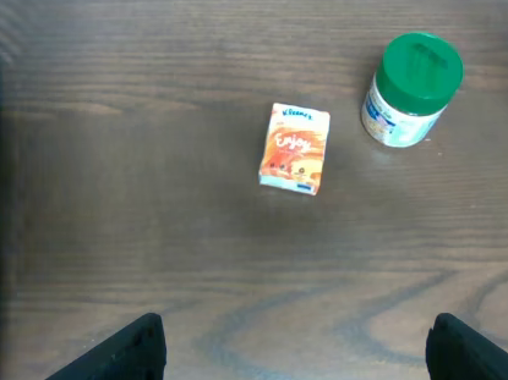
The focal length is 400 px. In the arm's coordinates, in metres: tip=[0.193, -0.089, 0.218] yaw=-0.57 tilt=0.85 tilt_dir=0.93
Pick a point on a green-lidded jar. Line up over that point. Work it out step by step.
Green-lidded jar: at (418, 78)
Going straight down, the gripper lands at: (269, 351)
Error right in the picture ≈ 0.108 m
Error up in the picture ≈ 0.198 m
Picture right, in the arm's axes = (cos(yaw), sin(yaw)) = (cos(-0.57), sin(-0.57)) = (0.842, -0.540)
Picture up, in the arm's axes = (-sin(yaw), cos(yaw)) = (0.540, 0.842)
Move = error right · picture right + error up · picture up = 0.108 · (0.842, -0.540) + 0.198 · (0.540, 0.842) = (0.198, 0.108) m
Target = tip + move = (0.193, -0.089) + (0.198, 0.108) = (0.391, 0.019) m
Length of the move = √(0.198² + 0.108²) = 0.226 m
Lined up before moving (within 0.02 m)? 0.226 ≥ 0.02, so no
